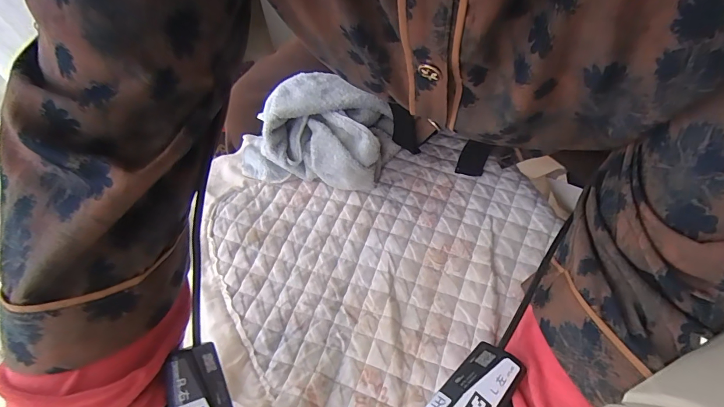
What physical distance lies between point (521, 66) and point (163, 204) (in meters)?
0.212

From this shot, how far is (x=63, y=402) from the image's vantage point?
18.2cm

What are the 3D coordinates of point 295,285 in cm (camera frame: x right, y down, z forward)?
(-6.6, 8.1, 37.8)

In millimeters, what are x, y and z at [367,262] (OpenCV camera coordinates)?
(6, 60, 390)

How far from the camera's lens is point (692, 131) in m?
0.173

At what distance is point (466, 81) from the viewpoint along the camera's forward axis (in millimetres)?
233

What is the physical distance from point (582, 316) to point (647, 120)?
0.395ft

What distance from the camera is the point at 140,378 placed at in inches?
7.86

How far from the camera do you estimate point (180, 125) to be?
20.8 cm

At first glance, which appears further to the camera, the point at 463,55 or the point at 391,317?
the point at 391,317

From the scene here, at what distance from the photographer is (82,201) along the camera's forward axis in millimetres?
186

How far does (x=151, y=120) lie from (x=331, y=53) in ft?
0.436

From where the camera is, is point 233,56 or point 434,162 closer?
point 233,56

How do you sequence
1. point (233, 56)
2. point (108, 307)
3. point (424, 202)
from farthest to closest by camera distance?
point (424, 202) > point (233, 56) > point (108, 307)

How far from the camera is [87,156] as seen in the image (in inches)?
7.26

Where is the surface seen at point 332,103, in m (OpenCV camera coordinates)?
(-0.033, -0.111, 0.421)

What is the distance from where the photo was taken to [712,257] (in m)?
0.188

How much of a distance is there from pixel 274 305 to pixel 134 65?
24.7cm

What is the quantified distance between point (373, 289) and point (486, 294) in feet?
0.349

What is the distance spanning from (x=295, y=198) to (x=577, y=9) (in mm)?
340

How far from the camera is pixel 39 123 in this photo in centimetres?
18.5

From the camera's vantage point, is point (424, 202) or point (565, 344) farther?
point (424, 202)

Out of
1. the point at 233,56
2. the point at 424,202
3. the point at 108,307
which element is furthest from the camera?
the point at 424,202
